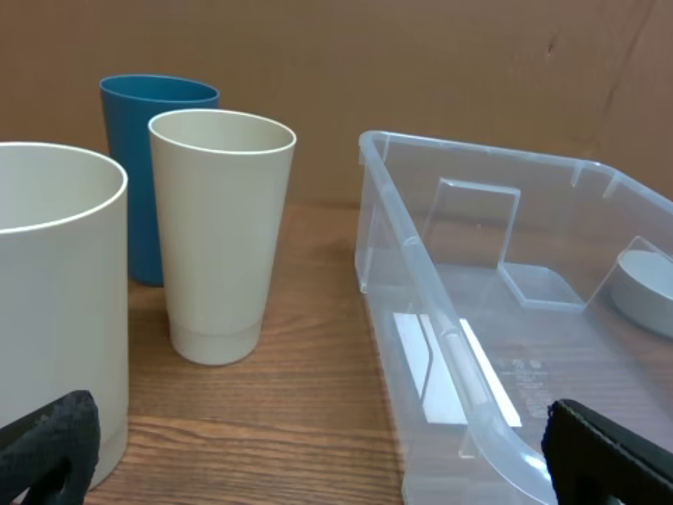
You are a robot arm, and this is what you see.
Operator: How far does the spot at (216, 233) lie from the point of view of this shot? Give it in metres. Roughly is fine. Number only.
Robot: 0.27
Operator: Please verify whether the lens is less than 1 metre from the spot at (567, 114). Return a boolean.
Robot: true
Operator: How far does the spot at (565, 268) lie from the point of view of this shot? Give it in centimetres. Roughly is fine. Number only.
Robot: 53
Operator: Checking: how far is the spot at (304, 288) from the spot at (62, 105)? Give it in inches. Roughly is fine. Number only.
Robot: 15
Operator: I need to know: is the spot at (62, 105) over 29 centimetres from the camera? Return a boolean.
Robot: true
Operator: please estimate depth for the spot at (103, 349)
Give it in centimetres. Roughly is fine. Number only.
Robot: 20
